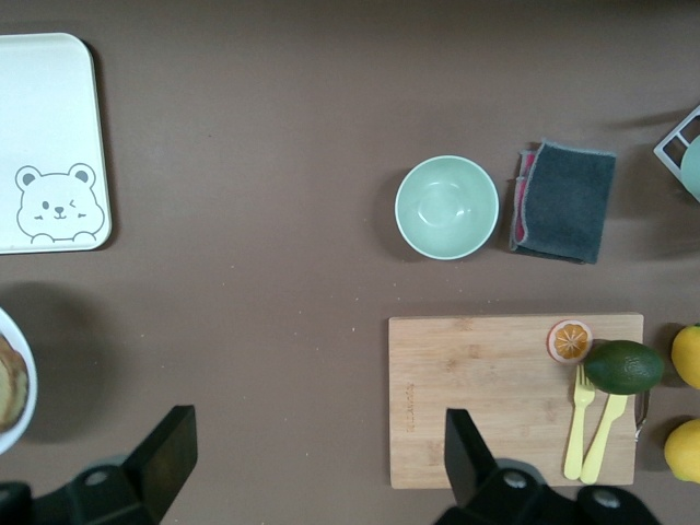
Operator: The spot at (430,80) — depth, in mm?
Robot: 527
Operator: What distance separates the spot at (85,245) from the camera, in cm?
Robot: 55
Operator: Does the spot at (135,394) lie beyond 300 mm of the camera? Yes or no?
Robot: Yes
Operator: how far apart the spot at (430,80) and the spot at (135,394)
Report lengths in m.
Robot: 0.58
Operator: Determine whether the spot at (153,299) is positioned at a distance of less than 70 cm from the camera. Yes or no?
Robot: Yes
